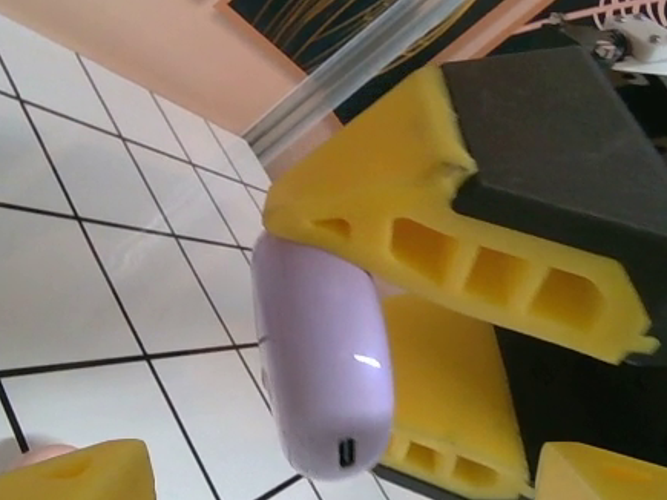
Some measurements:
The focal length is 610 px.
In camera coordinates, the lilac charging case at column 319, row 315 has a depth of 4 in.
